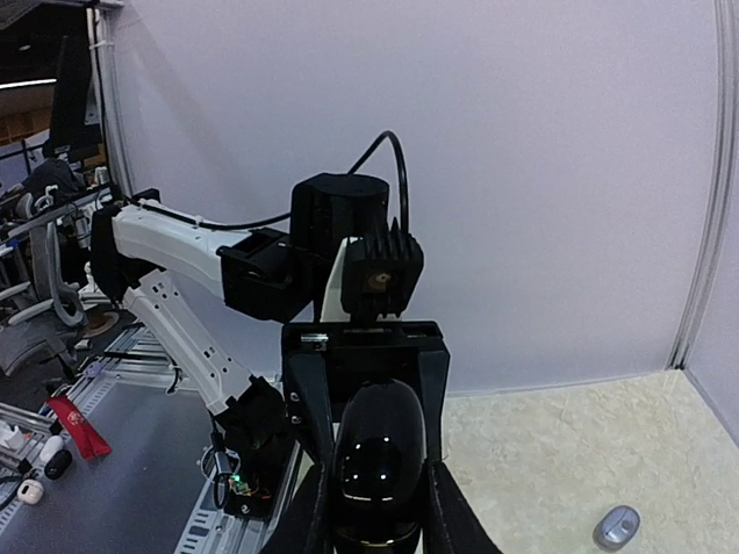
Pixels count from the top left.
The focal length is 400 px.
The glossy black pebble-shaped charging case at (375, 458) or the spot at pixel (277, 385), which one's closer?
the glossy black pebble-shaped charging case at (375, 458)
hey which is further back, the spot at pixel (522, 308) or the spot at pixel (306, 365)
the spot at pixel (522, 308)
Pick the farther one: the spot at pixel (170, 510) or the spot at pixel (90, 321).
the spot at pixel (90, 321)
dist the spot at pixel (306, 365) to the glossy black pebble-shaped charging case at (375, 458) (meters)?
about 0.139 meters
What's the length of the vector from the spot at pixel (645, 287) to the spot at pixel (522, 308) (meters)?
about 0.242 meters
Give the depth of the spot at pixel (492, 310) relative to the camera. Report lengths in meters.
about 0.624 meters
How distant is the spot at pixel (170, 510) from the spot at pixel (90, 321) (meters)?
about 1.962 meters
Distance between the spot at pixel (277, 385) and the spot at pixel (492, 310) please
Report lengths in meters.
about 0.410 meters
